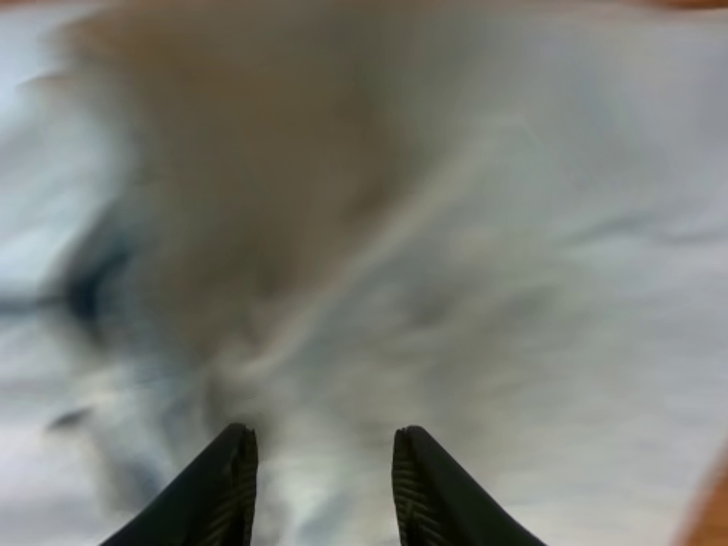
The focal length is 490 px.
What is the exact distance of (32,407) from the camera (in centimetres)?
14.0

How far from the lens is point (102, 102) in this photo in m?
0.107

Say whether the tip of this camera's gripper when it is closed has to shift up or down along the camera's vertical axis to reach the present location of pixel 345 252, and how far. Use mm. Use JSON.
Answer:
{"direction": "up", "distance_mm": 40}

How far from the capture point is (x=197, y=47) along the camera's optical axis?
4.10 inches

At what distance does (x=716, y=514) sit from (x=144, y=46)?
0.242m

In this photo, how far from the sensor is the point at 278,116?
112 millimetres

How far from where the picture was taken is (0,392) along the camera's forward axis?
0.447 feet

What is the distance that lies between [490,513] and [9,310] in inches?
5.11

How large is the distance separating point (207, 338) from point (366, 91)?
7.9 cm

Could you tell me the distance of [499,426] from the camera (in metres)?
0.162

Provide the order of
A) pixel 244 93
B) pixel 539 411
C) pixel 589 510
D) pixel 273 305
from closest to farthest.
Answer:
pixel 244 93, pixel 273 305, pixel 539 411, pixel 589 510

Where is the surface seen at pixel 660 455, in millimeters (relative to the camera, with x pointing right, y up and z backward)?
(100, -62, -175)

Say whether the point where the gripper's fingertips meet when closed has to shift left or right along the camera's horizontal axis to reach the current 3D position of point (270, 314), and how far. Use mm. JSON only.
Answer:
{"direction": "left", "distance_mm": 18}

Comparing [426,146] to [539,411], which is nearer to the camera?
[426,146]

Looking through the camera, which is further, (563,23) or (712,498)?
(712,498)

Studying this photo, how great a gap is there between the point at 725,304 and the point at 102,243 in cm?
17.3

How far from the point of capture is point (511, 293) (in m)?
0.140

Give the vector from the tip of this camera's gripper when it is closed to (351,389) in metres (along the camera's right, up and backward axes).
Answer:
(0.004, -0.001, -0.054)

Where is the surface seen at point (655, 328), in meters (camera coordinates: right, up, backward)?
(0.085, -0.016, -0.150)

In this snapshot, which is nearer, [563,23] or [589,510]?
[563,23]

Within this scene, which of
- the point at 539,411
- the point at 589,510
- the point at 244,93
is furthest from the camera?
the point at 589,510

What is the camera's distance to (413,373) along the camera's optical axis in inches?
5.86

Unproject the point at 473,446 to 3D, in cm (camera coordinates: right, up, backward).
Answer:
(3.6, -5.7, -16.5)

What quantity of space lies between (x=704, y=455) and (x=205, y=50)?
20.0 centimetres

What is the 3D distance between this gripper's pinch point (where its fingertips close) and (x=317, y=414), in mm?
59

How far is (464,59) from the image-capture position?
11.1 centimetres

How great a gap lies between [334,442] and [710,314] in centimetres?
11.8
